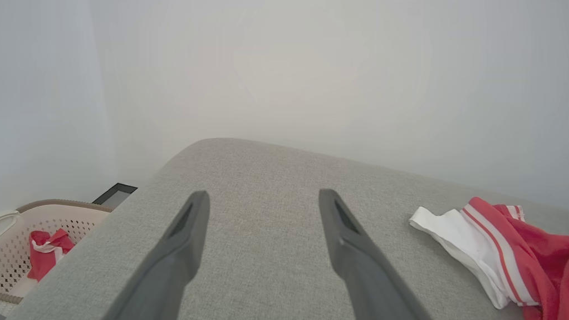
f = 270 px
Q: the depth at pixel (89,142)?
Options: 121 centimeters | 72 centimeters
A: 72 centimeters
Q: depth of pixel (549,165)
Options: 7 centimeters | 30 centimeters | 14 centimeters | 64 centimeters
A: 64 centimeters
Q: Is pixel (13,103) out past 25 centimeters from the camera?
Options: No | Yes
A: Yes
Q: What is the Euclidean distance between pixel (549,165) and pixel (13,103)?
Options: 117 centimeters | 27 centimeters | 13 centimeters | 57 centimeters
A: 117 centimeters
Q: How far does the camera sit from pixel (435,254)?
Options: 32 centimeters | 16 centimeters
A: 32 centimeters
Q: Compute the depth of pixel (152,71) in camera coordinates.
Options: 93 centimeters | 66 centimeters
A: 66 centimeters
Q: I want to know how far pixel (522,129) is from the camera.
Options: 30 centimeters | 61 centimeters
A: 61 centimeters
